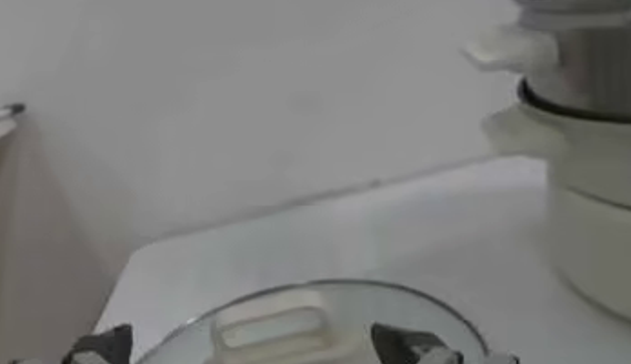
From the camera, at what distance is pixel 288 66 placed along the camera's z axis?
725 mm

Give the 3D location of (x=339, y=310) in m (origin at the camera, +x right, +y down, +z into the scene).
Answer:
(0.018, 0.110, 0.518)

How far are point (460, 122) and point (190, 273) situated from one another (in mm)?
374

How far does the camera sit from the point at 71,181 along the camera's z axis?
74.5 centimetres

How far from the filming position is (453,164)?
77.6 centimetres

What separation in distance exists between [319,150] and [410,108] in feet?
0.393

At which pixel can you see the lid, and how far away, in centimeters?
(290,332), 43.3 centimeters

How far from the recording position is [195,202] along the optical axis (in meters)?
0.765

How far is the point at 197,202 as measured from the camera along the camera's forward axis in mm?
765

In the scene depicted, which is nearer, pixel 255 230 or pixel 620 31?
pixel 620 31

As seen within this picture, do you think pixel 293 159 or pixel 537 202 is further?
pixel 293 159

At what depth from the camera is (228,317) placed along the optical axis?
43.6 cm

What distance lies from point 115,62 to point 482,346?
519 mm

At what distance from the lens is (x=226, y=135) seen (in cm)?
74.4

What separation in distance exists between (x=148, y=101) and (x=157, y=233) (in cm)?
17.6

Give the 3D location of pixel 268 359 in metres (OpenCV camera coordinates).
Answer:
(-0.035, 0.126, 0.423)

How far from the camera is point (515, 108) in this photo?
0.467 metres

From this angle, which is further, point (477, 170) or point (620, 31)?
point (477, 170)
